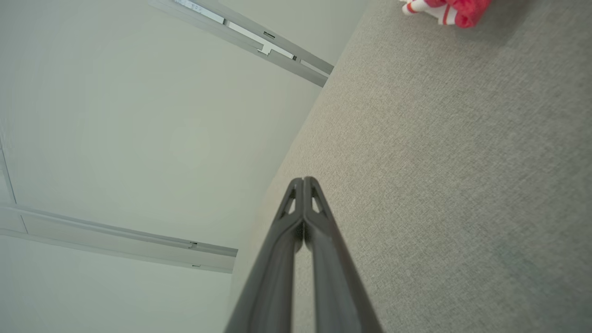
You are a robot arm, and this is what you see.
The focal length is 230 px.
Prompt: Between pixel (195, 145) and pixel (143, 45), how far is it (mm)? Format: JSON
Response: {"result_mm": 353}

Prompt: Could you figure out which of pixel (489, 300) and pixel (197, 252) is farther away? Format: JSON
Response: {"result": "pixel (197, 252)"}

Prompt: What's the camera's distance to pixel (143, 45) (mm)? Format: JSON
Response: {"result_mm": 647}

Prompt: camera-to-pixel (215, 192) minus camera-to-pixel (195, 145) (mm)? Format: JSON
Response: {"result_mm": 141}

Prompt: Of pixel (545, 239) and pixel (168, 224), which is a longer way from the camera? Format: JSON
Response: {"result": "pixel (168, 224)"}

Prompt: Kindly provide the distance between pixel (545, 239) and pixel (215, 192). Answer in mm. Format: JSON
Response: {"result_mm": 1012}

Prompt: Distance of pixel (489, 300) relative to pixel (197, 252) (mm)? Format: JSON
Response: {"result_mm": 1244}

